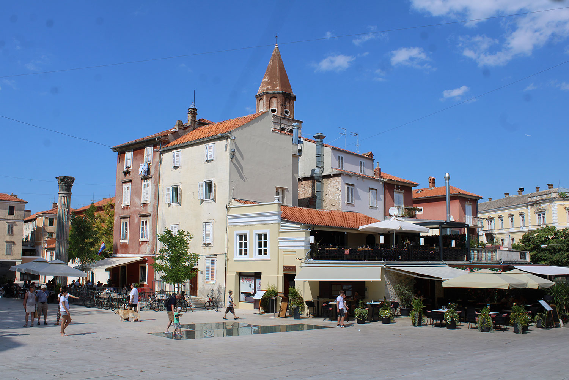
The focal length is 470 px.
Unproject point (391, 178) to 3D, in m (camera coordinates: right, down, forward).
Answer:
(10.02, -1.12, 43.91)

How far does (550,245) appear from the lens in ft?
166

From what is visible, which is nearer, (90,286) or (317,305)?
(317,305)

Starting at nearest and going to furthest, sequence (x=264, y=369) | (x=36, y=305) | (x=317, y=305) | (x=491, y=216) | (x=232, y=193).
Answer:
(x=264, y=369) < (x=36, y=305) < (x=317, y=305) < (x=232, y=193) < (x=491, y=216)

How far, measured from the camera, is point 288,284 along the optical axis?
2697cm

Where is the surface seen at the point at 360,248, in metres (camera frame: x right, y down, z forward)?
(4.24, 3.24, 26.05)

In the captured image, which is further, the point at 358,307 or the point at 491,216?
the point at 491,216

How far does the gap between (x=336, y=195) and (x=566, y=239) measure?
28812mm

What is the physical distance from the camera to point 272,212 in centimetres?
2800

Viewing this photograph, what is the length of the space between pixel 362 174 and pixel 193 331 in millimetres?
26767

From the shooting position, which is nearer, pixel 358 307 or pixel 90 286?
pixel 358 307

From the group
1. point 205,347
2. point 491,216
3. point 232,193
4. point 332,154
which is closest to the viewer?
point 205,347

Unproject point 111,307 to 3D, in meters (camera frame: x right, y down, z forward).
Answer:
(-10.24, 6.96, 27.72)

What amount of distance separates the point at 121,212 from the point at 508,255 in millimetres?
31116

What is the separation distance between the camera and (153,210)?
121 feet

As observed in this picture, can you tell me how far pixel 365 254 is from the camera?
83.3 feet

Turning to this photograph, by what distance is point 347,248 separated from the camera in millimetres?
27094

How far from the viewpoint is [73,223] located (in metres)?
42.1

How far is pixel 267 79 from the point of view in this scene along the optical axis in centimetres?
4944

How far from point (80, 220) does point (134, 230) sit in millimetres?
7255

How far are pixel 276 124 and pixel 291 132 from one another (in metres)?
3.20

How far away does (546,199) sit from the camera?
65688 millimetres

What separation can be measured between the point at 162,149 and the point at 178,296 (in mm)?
13236
